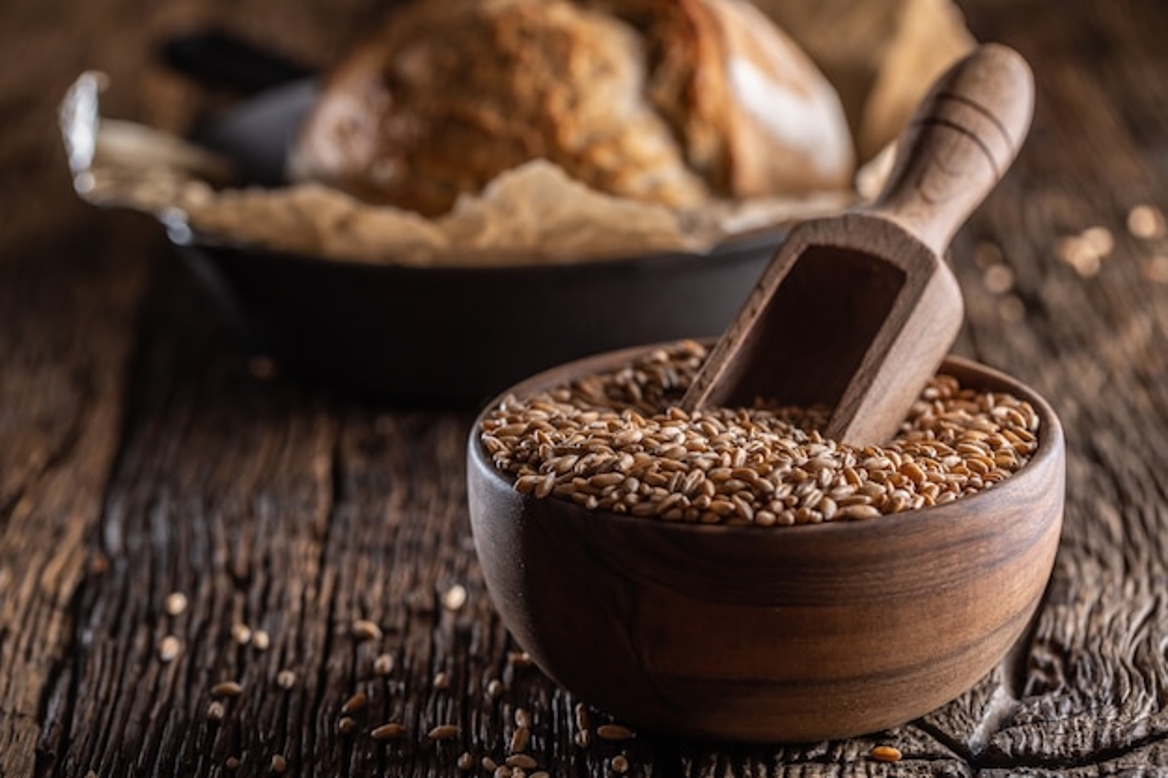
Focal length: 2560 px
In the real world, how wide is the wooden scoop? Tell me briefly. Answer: From the image, the width of the wooden scoop is estimated at 4.3 centimeters.
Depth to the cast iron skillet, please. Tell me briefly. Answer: In camera coordinates, the cast iron skillet has a depth of 70.3 centimeters.
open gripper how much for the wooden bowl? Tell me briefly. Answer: The breadth of the wooden bowl is about 11.1 centimeters.
